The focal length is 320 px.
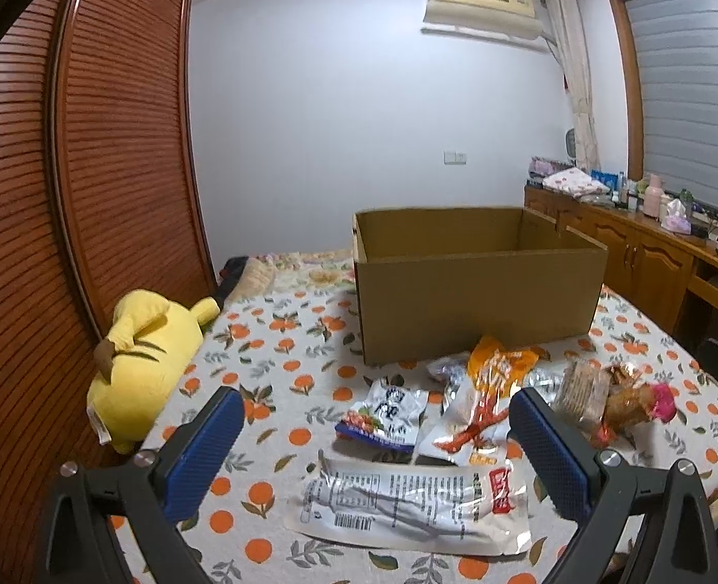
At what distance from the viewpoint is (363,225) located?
50.8 centimetres

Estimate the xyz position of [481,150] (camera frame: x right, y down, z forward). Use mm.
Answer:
(877, -1032, 2019)

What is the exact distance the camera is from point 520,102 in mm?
1841

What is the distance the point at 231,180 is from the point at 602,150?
2618mm

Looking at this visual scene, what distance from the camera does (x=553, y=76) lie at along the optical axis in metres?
1.722

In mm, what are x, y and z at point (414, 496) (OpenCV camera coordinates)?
(35, 136, 177)

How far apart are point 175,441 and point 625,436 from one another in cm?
33.3

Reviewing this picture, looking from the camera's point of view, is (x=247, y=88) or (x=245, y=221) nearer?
(x=247, y=88)

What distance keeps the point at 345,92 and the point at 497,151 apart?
3.831 feet

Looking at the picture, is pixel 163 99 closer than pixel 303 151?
Yes

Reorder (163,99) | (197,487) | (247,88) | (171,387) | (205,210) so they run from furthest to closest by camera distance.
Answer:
1. (205,210)
2. (247,88)
3. (163,99)
4. (171,387)
5. (197,487)

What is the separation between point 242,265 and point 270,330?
87.2 centimetres

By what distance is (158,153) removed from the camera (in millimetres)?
862

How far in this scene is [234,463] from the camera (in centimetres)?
23.1

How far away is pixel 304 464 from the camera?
23.1 centimetres

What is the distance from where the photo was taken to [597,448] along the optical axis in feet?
0.625

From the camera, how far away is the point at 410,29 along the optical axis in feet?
5.283

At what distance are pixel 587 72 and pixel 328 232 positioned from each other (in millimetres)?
2263

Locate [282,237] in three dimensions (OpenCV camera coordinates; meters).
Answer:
(-0.557, -0.394, 2.232)

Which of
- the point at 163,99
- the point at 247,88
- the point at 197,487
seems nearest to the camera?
the point at 197,487

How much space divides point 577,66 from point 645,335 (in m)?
2.200

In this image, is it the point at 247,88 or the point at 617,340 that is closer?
the point at 617,340

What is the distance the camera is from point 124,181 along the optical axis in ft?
2.282
